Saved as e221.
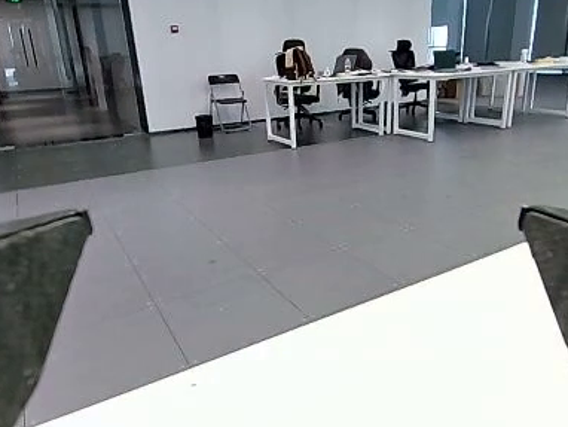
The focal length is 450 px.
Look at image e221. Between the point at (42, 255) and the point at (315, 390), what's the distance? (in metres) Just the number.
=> 0.373
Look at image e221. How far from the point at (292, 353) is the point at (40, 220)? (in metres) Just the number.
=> 0.411
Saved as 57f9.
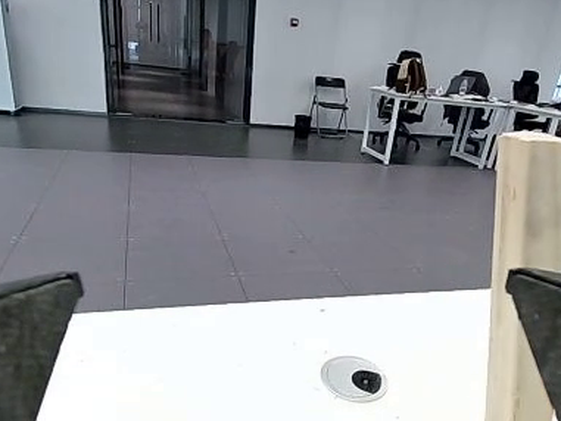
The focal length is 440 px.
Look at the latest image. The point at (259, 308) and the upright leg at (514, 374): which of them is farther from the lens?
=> point at (259, 308)
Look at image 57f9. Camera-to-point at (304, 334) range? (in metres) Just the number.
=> 0.435
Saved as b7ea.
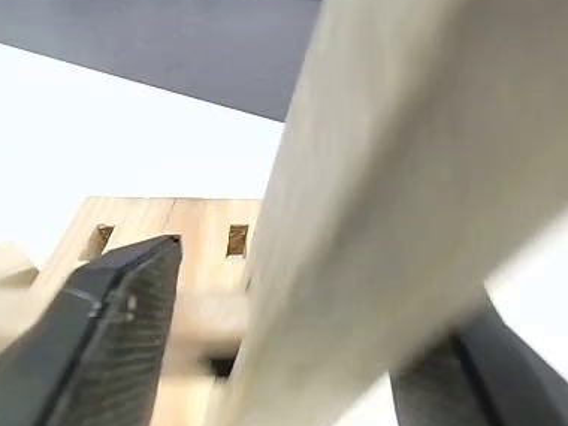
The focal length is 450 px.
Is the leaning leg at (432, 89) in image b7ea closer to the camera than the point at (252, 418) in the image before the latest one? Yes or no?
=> yes
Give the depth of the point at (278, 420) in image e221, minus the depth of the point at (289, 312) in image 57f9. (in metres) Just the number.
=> -0.088
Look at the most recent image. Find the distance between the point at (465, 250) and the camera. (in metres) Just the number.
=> 0.051
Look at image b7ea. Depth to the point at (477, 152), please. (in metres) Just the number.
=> 0.042
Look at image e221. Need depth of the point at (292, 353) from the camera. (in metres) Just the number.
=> 0.469
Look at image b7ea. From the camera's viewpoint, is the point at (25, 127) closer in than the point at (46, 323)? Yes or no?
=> no
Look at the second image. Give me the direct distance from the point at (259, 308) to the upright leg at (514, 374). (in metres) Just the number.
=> 0.330
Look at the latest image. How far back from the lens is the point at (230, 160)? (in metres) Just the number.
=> 0.343
